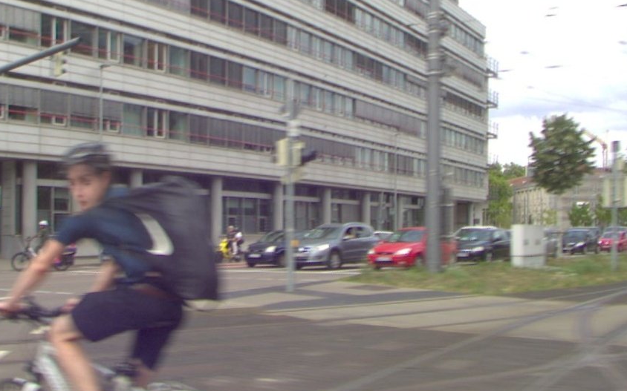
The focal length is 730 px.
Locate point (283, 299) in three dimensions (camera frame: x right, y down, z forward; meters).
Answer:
(-0.63, 2.06, 14.99)

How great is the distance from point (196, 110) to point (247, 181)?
22.2 feet

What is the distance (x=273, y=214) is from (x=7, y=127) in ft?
64.6

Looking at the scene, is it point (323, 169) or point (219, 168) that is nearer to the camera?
point (219, 168)

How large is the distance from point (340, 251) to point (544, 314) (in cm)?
1202

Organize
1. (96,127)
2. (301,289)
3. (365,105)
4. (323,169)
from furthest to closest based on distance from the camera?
1. (365,105)
2. (323,169)
3. (96,127)
4. (301,289)

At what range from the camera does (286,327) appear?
11637 millimetres

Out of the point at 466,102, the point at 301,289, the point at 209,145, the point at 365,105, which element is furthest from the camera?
the point at 466,102

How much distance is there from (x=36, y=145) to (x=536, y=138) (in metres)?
20.8

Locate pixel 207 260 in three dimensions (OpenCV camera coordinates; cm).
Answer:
(-44, 26, 300)

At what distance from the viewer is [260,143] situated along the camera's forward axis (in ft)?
142

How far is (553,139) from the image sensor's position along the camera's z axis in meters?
30.0

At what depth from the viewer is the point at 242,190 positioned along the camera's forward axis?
43.7 meters

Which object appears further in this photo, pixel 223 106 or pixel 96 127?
pixel 223 106

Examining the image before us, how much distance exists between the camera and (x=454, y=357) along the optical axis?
9030 millimetres

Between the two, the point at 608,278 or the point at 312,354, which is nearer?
the point at 312,354

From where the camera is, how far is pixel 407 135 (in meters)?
61.1

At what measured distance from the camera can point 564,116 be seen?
101ft

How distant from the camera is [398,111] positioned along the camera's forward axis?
196ft

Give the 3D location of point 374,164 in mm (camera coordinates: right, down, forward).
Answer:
(4430, -2203, 55876)

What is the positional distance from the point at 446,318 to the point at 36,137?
22.9 meters

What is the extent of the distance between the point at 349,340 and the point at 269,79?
35.7m

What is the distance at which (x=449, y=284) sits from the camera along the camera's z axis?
2029 cm
